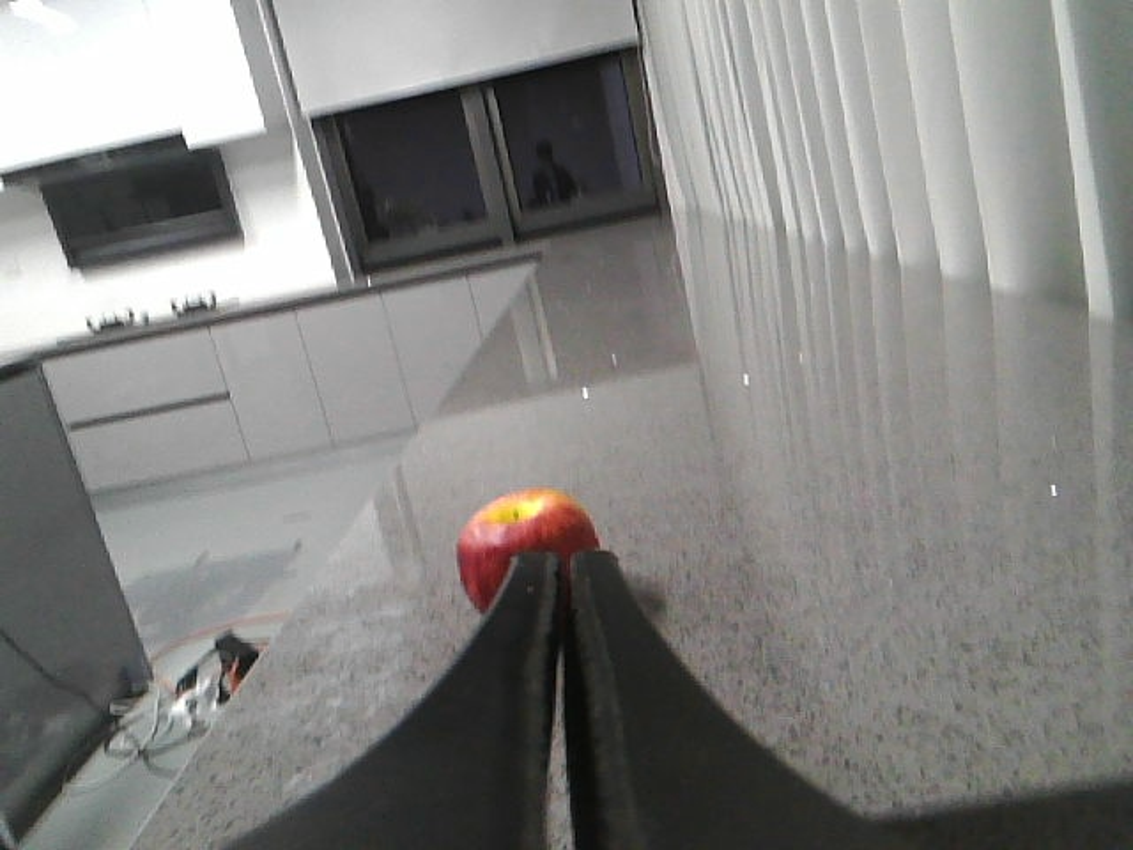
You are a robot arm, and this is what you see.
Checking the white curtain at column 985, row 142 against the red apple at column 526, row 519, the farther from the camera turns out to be the white curtain.
